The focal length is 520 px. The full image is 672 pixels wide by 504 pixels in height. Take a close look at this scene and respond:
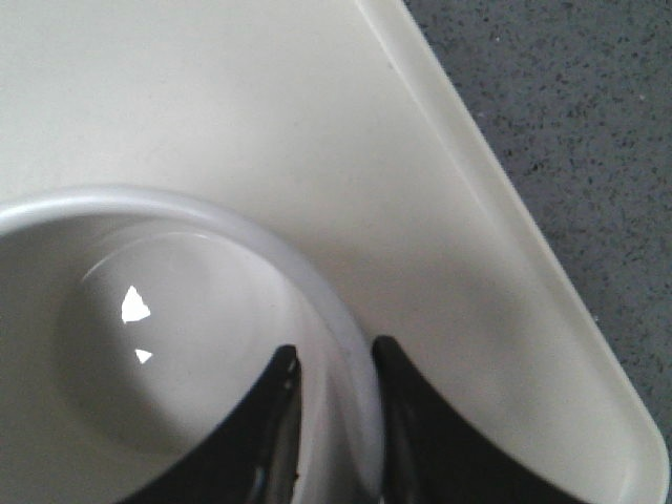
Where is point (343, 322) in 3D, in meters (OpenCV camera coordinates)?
(0.002, 0.015, 0.095)

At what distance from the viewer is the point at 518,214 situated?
185 mm

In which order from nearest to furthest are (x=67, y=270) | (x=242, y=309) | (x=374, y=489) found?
(x=374, y=489), (x=67, y=270), (x=242, y=309)

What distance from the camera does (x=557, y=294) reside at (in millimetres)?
193

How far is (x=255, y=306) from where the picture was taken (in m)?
0.179

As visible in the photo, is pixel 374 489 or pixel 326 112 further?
pixel 326 112

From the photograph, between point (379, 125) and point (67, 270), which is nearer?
point (67, 270)

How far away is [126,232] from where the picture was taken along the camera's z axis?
0.544 feet

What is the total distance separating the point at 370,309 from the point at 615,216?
10.5 cm

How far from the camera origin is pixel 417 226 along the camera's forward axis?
0.618ft

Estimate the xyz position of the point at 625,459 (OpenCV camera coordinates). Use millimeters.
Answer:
(114, 86, 204)

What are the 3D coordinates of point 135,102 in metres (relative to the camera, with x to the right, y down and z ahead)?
(-0.065, -0.045, 0.171)

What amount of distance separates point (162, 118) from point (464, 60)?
11.0 centimetres

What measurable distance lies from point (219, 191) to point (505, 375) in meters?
0.125

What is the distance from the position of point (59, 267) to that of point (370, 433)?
0.350 feet

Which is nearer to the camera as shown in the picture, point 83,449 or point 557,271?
point 83,449

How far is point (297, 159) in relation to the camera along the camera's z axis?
180 millimetres

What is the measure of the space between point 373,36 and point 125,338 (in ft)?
0.438

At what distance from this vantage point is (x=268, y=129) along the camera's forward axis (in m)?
0.178

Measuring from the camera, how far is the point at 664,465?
19.6cm

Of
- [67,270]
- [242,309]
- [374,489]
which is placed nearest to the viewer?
[374,489]

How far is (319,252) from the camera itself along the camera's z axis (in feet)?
0.601
